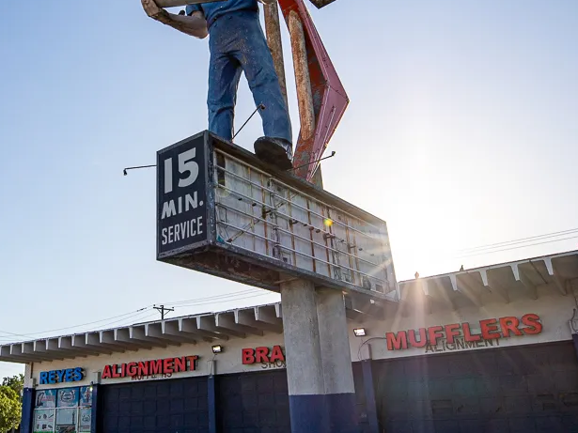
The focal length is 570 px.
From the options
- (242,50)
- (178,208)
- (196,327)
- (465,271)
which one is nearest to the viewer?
(178,208)

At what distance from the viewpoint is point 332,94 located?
1168 cm

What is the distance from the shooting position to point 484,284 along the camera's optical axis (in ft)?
61.9

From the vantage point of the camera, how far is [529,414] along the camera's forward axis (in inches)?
768

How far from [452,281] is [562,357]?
12.9ft

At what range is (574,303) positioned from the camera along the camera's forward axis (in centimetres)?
1939

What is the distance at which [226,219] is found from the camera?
7959 millimetres

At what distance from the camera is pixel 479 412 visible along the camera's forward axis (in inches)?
790

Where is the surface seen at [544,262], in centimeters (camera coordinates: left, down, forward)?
(-702, 120, 1814)

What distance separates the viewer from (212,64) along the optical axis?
10206 mm

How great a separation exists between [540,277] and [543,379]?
10.4 feet

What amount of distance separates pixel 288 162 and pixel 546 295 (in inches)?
517

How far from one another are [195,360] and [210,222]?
734 inches

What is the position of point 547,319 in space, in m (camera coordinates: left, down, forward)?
(-7.63, 3.05, 19.69)

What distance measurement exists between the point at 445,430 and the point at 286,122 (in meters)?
14.4

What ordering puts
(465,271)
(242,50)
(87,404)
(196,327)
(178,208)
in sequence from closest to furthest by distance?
(178,208)
(242,50)
(465,271)
(196,327)
(87,404)

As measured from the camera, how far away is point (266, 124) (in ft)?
31.6

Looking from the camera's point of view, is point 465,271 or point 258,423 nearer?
point 465,271

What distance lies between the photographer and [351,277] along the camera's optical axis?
1105 centimetres

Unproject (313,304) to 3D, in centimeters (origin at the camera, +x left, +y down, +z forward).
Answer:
(-31, 144, 999)

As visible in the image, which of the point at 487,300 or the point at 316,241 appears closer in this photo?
the point at 316,241

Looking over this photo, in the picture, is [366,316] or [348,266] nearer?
[348,266]

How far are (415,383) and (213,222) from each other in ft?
50.8
